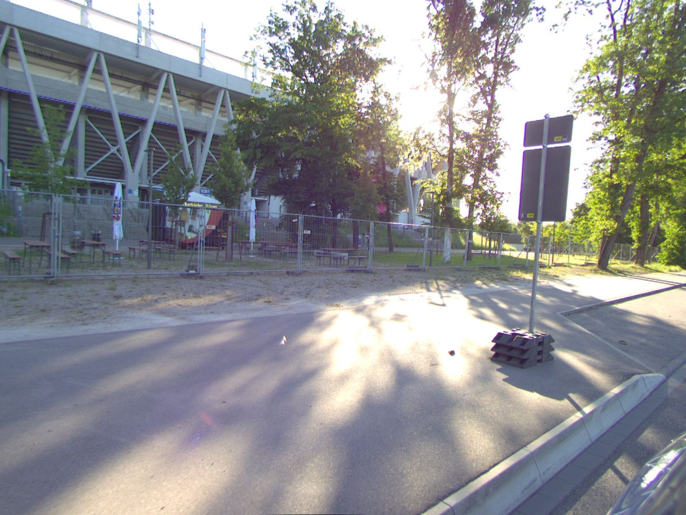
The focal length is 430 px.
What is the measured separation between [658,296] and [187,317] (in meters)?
15.0

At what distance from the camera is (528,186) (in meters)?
5.65

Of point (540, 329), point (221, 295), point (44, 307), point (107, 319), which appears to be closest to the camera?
point (107, 319)

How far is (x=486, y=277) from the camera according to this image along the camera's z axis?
56.3ft

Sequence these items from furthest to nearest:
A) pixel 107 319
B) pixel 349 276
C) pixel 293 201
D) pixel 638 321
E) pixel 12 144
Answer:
pixel 12 144 > pixel 293 201 > pixel 349 276 > pixel 638 321 > pixel 107 319

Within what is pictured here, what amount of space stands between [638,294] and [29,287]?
57.3 feet

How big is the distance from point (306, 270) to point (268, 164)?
48.5ft

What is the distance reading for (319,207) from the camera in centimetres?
3179

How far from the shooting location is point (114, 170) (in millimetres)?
65132

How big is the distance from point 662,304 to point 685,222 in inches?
1516

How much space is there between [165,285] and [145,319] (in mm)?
3658

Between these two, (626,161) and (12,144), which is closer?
(626,161)

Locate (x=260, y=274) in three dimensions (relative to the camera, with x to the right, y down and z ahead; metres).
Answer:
(-2.64, 0.53, 13.49)

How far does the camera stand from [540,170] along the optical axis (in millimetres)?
5579

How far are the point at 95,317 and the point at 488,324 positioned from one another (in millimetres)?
6517

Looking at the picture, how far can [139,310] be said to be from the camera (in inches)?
273

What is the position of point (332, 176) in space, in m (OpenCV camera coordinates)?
(-0.76, -5.44, 29.74)

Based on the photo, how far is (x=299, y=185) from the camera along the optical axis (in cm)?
2961

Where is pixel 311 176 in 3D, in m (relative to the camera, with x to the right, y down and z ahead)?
(-2.33, -5.70, 30.97)

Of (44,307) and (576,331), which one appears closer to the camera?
(44,307)

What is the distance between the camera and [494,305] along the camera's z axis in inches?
398

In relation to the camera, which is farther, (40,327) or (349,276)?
(349,276)

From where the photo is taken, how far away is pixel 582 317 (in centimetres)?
974
